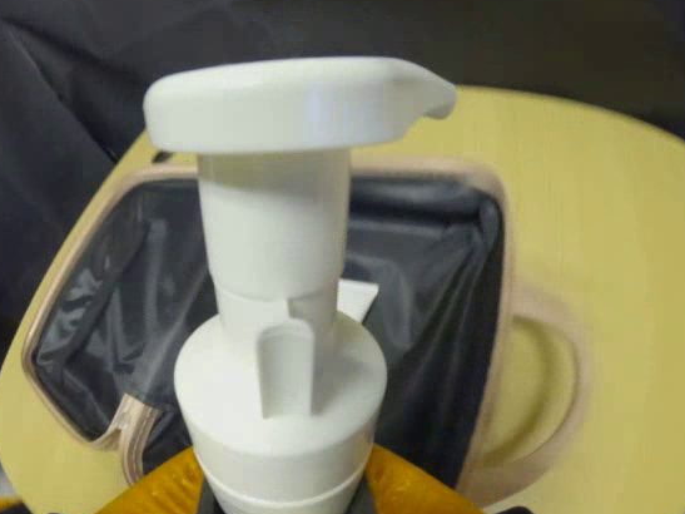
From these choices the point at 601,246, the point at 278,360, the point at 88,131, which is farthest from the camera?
the point at 88,131

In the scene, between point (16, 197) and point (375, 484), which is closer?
point (375, 484)

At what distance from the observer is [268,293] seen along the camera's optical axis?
0.062m

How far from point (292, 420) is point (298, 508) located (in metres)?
0.035

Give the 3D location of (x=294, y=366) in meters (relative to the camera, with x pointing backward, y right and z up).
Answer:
(-0.066, -0.008, -0.020)

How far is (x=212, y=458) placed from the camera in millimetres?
73

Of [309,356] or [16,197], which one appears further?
[16,197]

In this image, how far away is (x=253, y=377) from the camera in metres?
0.071

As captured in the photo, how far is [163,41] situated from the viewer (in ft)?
1.570

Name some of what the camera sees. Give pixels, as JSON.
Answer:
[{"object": "tube", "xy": [358, 300]}, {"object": "suitcase", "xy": [496, 302]}]

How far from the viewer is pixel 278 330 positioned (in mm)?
63

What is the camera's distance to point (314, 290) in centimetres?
6.4

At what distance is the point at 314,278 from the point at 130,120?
63.9cm

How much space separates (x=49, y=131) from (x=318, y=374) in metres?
0.673

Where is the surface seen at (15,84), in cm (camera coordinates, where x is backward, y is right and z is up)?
(-41.1, -45.7, 30.8)

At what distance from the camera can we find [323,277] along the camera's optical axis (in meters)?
0.064

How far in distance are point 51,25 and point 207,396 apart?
0.614 m

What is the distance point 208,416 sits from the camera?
6.9cm
